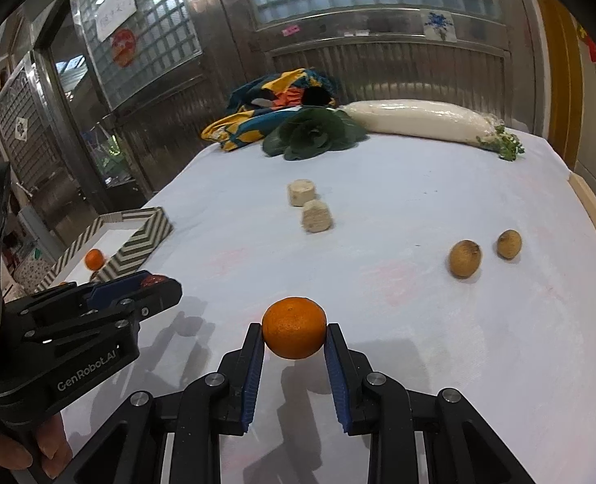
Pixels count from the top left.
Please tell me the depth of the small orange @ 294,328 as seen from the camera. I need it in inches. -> 4.2
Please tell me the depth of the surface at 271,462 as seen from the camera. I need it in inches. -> 3.8
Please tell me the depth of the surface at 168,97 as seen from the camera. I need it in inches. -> 28.7
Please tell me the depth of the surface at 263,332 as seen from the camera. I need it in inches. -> 4.4
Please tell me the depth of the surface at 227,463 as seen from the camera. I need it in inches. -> 3.9
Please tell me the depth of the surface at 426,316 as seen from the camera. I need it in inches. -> 5.9
